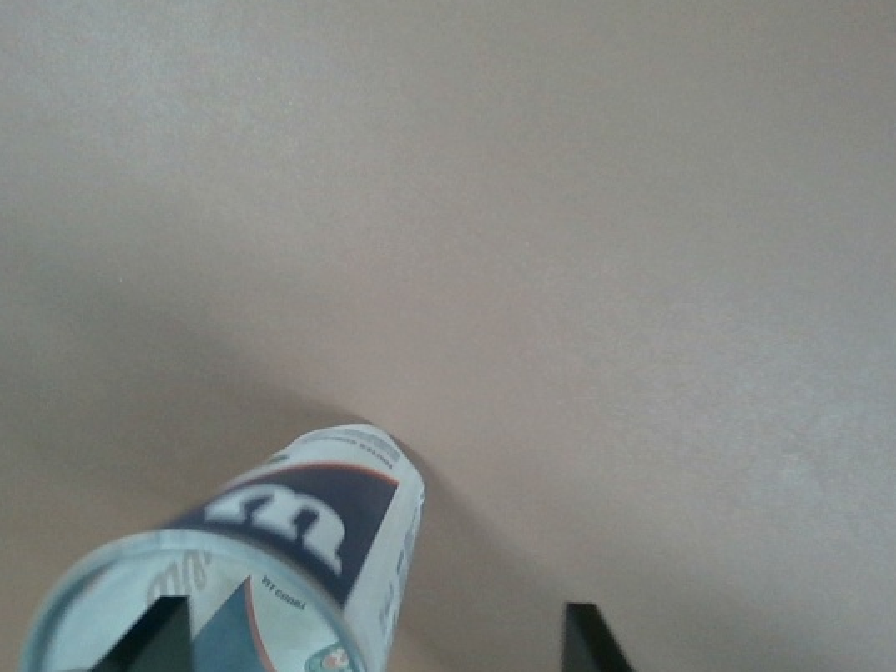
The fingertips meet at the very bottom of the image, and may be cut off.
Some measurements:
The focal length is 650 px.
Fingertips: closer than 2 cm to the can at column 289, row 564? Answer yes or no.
no
